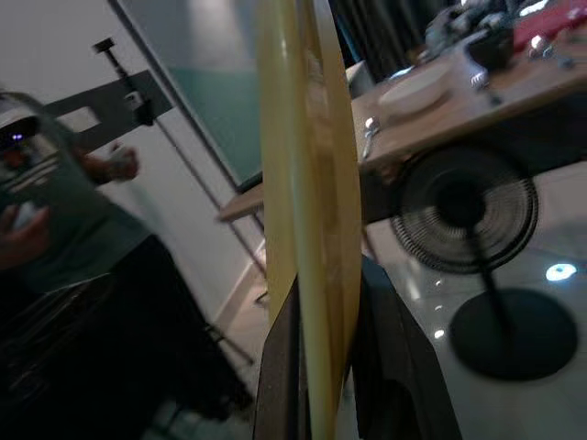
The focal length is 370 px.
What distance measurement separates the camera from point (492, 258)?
0.85 m

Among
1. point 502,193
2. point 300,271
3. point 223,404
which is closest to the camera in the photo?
point 300,271

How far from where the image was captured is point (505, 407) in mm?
864

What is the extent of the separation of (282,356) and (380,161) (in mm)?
668

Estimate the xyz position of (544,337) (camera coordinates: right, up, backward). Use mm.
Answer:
(631, -308, -921)

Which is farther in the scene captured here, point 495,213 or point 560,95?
point 495,213

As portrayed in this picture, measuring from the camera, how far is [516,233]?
2.703 feet

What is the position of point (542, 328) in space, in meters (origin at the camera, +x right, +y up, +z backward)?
(0.640, -0.291, -0.941)

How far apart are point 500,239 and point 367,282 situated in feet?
2.93

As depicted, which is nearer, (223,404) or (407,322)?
(407,322)

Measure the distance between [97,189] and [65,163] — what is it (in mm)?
102

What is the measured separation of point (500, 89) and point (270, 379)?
2.448ft

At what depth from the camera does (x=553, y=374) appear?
0.87m

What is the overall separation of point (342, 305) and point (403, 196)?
913mm

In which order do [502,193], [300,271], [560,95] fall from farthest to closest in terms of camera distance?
1. [502,193]
2. [560,95]
3. [300,271]

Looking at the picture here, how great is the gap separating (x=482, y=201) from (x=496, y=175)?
0.07 meters

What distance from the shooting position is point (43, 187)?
917 mm

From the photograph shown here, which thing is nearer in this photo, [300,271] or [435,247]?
[300,271]

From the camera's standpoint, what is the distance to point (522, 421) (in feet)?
2.73

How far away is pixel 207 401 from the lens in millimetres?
1134

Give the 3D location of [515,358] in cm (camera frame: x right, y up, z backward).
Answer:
(56.1, -36.0, -92.2)

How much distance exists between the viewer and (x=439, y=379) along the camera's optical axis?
0.07 meters

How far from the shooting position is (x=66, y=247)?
2.996 ft
